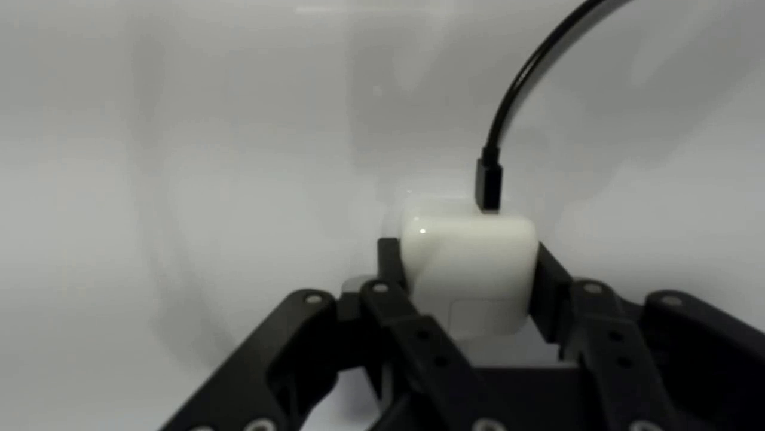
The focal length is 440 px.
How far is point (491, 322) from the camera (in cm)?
15.3
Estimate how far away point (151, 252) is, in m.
0.176
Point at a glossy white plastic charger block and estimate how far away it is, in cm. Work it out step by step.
Pixel: (468, 249)
Edge pixels: (469, 201), (469, 338)
Size in the image = 338 - 201 = 137 px
True size ~ 4.9 cm
Distance = focal length * true size / size in the image = 440 * 4.9 / 137 = 15.7 cm
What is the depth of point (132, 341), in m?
0.189
